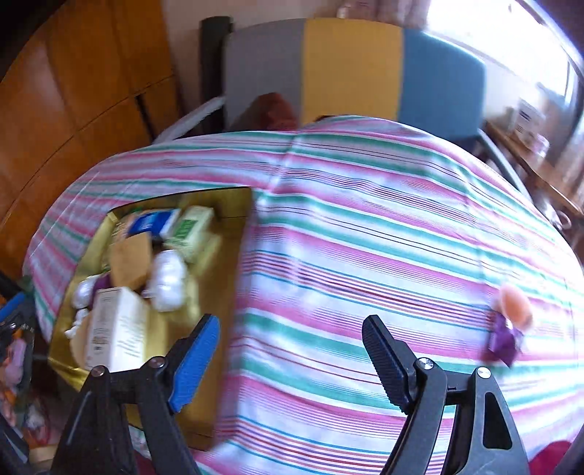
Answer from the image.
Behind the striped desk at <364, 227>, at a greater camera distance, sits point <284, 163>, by 9.1 cm.
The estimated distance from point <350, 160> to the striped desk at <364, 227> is 15.7 cm.
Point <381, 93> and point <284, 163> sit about 61.6 cm from each other.
